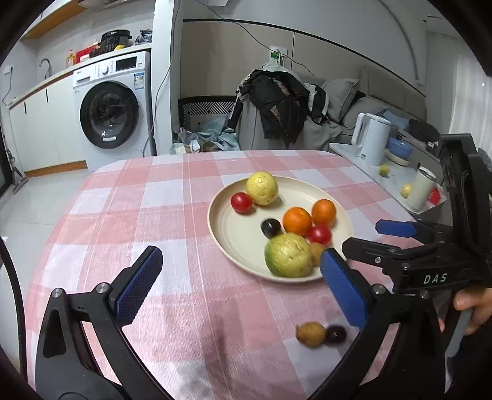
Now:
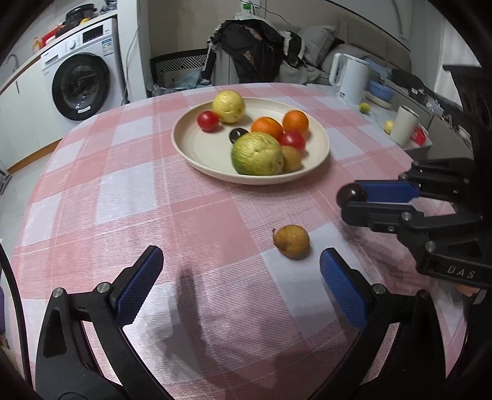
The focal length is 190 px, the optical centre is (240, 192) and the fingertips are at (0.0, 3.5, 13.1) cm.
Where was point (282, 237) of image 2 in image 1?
[304, 334]
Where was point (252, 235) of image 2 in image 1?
[277, 325]
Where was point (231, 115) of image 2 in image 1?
[264, 199]
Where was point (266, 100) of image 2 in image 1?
[296, 180]
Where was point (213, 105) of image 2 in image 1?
[247, 187]
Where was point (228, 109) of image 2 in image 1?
[262, 194]
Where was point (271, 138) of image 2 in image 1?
[304, 243]
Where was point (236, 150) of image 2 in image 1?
[271, 253]
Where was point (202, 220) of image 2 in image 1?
[235, 310]
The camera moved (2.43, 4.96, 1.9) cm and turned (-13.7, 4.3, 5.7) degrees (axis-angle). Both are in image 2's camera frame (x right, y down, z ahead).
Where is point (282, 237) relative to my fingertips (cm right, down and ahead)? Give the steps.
Match in image 1: (304, 334)
Lens distortion: too large to triangulate
Estimated depth ≈ 12.9 cm
Right of the camera ≈ 3.0 cm
Down from the camera ≈ 3.2 cm
Offset = (right, down, depth) − fingertips = (3.0, 3.2, 12.9) − (0.0, 3.5, 13.1) = (3.0, -0.3, -0.2) cm
Between the fingers? maybe
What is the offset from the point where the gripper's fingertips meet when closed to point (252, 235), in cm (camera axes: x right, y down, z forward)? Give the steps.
Match in image 1: (277, 325)
Lens distortion: too large to triangulate
Estimated depth ≈ 15.3 cm
Right of the camera = (x − centre x) × depth ÷ focal length = (252 − 240) × 15.3 ÷ 190 = 1.0 cm
Down from the camera = (y − centre y) × depth ÷ focal length = (235 − 192) × 15.3 ÷ 190 = 3.5 cm
Offset = (right, down, depth) − fingertips = (1.0, 3.5, 15.3) − (0.0, 3.5, 13.1) = (1.0, 0.0, 2.2) cm
Between the fingers? no
